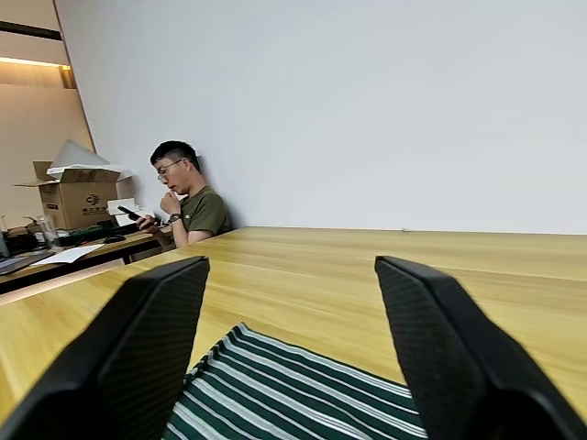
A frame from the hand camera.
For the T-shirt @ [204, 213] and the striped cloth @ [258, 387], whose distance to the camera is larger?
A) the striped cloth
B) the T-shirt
B) the T-shirt
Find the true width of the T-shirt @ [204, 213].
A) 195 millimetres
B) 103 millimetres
A) 195 millimetres
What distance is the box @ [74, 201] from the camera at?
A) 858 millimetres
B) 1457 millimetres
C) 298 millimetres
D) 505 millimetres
B) 1457 millimetres
